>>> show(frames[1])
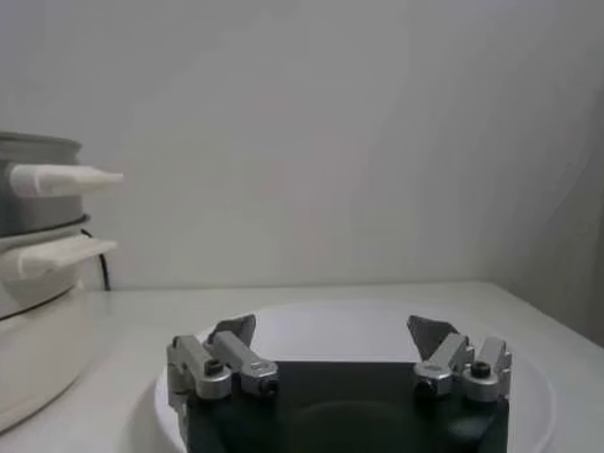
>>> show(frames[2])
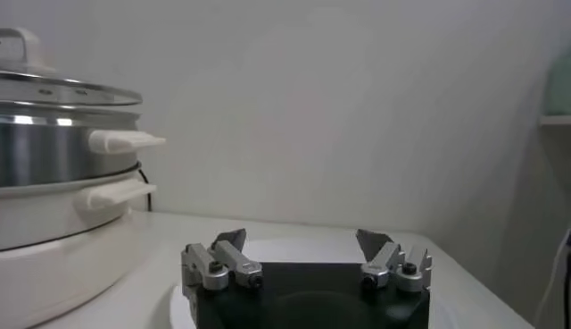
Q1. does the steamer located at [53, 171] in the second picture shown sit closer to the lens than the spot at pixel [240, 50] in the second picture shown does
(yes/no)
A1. yes

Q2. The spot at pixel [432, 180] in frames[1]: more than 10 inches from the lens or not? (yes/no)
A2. yes

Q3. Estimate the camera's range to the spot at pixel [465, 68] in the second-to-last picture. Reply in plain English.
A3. The spot at pixel [465, 68] in the second-to-last picture sits about 24.2 inches away.

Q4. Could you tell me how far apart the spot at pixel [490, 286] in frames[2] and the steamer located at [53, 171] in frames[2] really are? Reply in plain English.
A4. About 33.7 inches, straight-line.

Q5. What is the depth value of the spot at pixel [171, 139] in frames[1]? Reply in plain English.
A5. 25.1 inches.

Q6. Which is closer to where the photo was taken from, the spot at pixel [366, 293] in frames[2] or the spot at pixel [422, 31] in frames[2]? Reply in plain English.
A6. The spot at pixel [366, 293] in frames[2] is closer to the camera.

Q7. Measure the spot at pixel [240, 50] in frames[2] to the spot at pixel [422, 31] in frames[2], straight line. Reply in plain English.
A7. That's roughly 15.1 inches.

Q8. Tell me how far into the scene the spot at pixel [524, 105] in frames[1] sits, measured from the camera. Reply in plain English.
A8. Somewhere near 24.5 inches.

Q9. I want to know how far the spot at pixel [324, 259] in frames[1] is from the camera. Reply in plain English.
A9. It's 26.2 inches away.

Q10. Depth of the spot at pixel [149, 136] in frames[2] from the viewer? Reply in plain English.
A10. About 14.1 inches from the camera.

